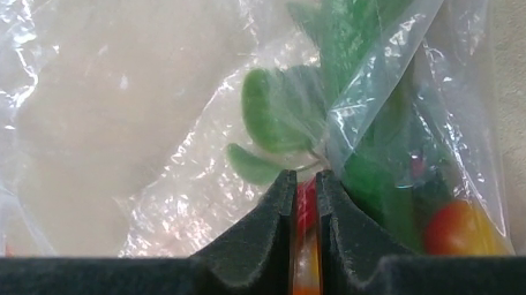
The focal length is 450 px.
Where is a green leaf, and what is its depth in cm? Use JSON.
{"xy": [280, 99], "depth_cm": 17.0}
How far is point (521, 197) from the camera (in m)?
0.143
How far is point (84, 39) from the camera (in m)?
0.238
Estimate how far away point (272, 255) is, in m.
0.080
